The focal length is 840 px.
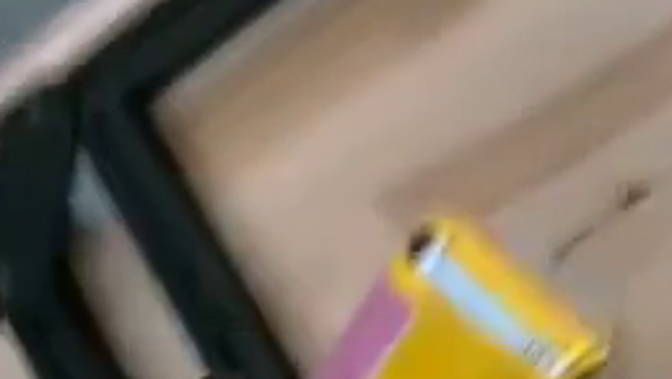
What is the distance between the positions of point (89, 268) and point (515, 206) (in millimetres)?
142

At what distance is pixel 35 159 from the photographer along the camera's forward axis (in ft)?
0.901

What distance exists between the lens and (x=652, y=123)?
0.765 feet

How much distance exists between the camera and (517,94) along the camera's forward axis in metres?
0.247

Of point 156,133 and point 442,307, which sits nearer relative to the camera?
point 442,307

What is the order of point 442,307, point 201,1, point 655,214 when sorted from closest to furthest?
point 442,307
point 655,214
point 201,1

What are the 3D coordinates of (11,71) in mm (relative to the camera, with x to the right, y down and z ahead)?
(-109, -39, 303)

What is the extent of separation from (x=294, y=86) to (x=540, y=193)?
8.5cm

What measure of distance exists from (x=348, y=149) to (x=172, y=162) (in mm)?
59

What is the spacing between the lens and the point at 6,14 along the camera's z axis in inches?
50.97

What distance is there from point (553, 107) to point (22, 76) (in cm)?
17.8

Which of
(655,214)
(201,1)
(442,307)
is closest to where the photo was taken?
(442,307)

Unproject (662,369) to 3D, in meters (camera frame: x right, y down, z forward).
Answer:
(0.093, 0.051, 0.228)

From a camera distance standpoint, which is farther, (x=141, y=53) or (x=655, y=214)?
(x=141, y=53)

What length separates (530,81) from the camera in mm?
246

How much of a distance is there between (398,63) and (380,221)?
0.159ft

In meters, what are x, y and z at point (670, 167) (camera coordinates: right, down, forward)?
(0.095, -0.006, 0.231)

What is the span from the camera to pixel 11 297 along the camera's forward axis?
0.275m

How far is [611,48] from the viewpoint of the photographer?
0.238m

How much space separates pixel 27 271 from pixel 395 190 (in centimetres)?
11.9

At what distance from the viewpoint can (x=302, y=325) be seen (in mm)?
267

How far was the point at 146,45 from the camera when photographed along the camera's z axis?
0.270 metres
